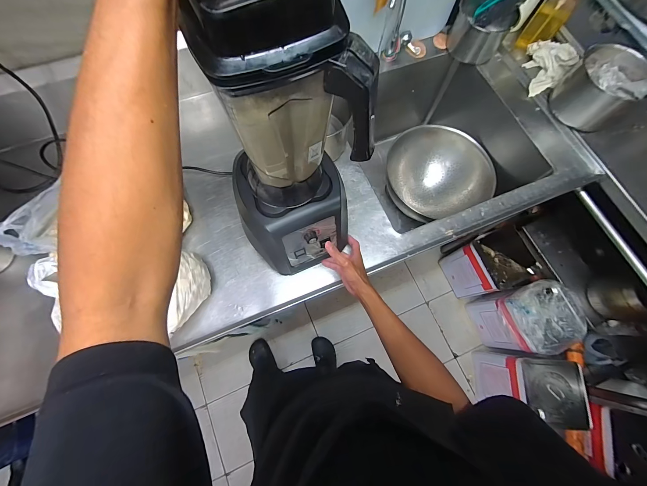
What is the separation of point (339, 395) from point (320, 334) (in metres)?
1.053

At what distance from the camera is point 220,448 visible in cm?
124.5

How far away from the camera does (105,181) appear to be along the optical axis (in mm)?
168

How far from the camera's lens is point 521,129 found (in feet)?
2.702

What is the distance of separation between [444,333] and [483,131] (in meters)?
0.981

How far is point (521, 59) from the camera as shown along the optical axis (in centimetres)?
90.2

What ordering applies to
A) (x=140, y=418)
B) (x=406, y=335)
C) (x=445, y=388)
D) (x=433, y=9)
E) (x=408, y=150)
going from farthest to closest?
(x=408, y=150) > (x=433, y=9) > (x=406, y=335) > (x=445, y=388) > (x=140, y=418)

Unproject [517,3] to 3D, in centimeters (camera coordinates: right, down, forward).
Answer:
(56.4, -69.3, 79.1)

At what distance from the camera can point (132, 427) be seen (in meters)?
0.151

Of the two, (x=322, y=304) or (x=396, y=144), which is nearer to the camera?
(x=396, y=144)

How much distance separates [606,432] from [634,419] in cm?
11.9

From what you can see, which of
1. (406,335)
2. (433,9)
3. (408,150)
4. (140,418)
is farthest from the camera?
(408,150)

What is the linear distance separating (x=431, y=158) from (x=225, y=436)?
1537 mm

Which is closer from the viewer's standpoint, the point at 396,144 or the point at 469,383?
the point at 396,144

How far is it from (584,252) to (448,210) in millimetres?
728

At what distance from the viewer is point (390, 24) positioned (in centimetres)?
80.5

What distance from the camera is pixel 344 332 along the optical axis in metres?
1.402

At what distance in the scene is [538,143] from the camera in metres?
0.809

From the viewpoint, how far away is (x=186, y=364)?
1.294 m

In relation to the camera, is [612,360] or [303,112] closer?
[303,112]

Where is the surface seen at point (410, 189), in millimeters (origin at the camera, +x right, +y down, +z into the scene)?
(343, -210, 1077)

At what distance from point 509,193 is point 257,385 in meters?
0.884

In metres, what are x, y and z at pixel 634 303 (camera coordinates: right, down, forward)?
(1.124, 0.219, 0.986)
